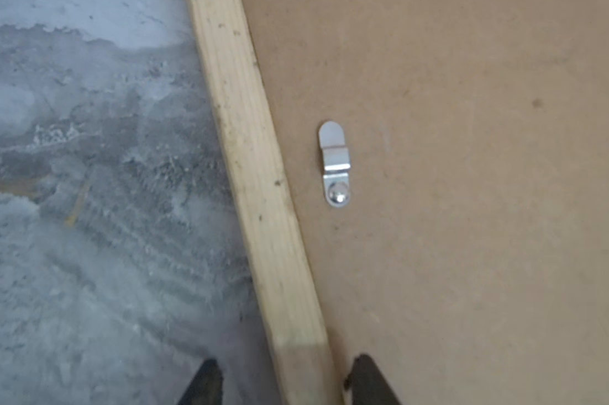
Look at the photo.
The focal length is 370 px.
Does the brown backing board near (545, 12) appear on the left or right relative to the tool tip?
right

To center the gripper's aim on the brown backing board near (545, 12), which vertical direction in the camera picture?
up

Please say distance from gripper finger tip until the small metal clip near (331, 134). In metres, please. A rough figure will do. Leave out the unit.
0.06

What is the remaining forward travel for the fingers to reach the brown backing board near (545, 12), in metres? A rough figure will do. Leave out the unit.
0.08

